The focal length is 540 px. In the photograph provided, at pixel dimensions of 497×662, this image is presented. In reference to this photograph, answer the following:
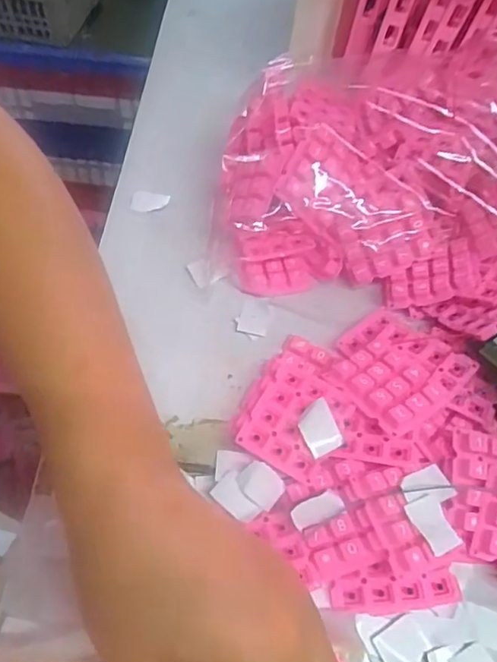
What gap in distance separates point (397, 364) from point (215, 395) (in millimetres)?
113

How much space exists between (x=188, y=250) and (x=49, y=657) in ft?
0.913

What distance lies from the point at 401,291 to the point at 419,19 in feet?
0.698

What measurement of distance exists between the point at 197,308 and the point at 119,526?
222mm

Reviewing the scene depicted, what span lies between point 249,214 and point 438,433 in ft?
0.597

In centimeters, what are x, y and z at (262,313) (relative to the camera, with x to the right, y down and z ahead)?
(0.9, -1.1, 38.1)

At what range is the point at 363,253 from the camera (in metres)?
0.383

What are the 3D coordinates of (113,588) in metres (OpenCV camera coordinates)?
(-0.046, 0.088, 0.174)

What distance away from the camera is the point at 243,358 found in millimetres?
360

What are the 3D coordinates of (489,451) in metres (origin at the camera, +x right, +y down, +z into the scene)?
(0.136, 0.069, 0.313)

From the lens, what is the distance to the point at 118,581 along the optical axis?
174 millimetres

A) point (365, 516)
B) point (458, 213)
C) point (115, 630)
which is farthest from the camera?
point (458, 213)

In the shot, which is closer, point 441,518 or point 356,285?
point 441,518

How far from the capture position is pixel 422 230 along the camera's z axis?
37.9 cm

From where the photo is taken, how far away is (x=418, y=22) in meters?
0.433

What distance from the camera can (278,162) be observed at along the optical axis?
0.370 meters

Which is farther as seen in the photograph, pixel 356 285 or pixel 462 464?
pixel 356 285

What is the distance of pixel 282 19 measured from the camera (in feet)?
1.851

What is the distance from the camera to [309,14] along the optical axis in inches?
19.67

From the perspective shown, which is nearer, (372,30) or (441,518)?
(441,518)

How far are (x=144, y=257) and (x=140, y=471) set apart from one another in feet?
0.794

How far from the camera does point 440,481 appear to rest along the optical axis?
0.997ft

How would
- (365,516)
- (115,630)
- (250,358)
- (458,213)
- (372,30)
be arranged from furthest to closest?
(372,30), (458,213), (250,358), (365,516), (115,630)
